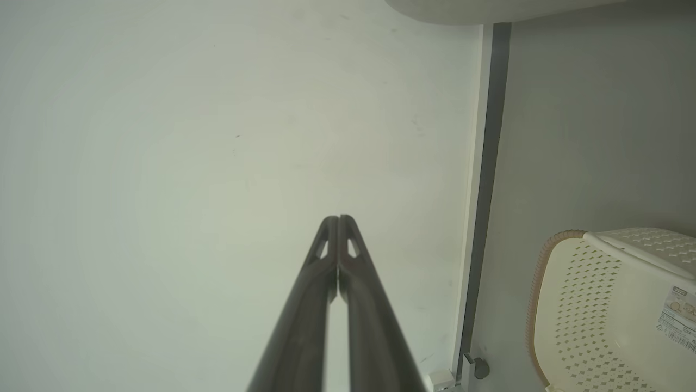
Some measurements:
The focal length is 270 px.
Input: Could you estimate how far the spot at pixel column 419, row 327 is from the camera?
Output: 87.8 cm
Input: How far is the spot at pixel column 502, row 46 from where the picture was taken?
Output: 53.6 cm
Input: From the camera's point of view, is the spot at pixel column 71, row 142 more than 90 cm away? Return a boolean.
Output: False
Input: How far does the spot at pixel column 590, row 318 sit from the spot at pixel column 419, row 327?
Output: 53.4 cm
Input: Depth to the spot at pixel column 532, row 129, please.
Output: 51.7 cm
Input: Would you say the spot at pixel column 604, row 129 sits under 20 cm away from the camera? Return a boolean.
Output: False
